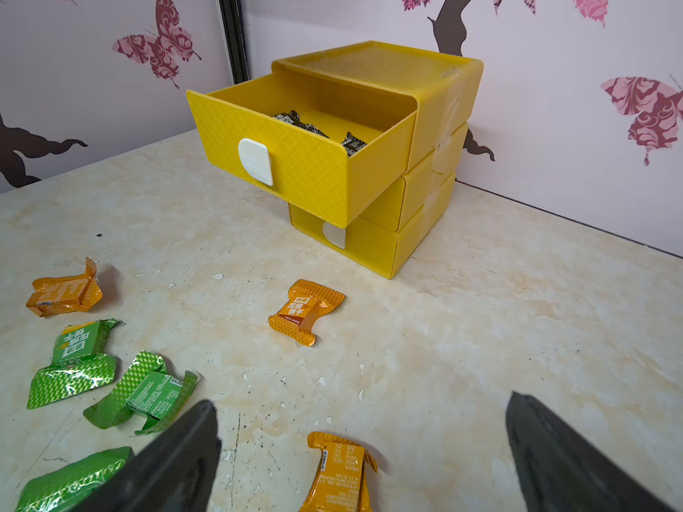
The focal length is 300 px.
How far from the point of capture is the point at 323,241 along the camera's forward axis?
462 mm

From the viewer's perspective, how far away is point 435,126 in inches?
12.35

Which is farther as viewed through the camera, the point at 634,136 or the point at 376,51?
the point at 634,136

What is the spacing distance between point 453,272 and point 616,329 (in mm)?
208

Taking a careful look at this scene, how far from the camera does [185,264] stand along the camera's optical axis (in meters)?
0.44

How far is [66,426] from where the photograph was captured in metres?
0.29

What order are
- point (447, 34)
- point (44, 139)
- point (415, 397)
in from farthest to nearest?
1. point (44, 139)
2. point (447, 34)
3. point (415, 397)

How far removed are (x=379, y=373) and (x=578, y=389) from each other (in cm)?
21.1

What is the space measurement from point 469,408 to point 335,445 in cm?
13.6

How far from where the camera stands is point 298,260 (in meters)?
0.44

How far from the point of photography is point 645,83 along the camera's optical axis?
415 millimetres

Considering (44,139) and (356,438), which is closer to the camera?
(356,438)

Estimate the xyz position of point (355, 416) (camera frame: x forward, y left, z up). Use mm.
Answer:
(294, -15, -142)

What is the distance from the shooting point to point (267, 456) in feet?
0.90

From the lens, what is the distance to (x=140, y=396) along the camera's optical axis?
29.3 cm

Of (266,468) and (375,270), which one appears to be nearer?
(266,468)

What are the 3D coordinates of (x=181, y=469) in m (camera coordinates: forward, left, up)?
(0.083, 0.040, -0.051)

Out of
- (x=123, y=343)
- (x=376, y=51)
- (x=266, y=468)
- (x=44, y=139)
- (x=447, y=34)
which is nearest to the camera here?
(x=266, y=468)

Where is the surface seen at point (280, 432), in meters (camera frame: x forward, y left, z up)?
(0.286, 0.054, -0.149)

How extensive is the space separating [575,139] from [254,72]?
82.4 cm

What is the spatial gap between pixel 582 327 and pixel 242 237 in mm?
482

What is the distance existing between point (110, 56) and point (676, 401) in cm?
103.1

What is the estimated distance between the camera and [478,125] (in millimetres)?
584
